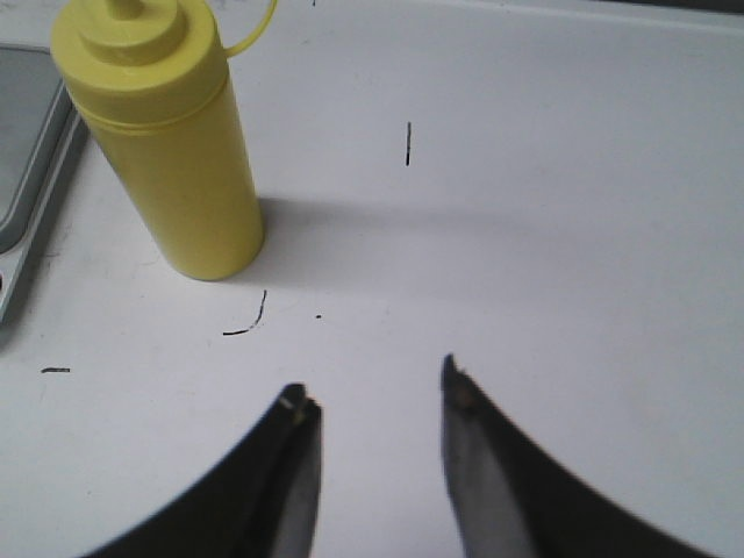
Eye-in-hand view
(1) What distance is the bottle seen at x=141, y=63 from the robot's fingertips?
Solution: 16.5 centimeters away.
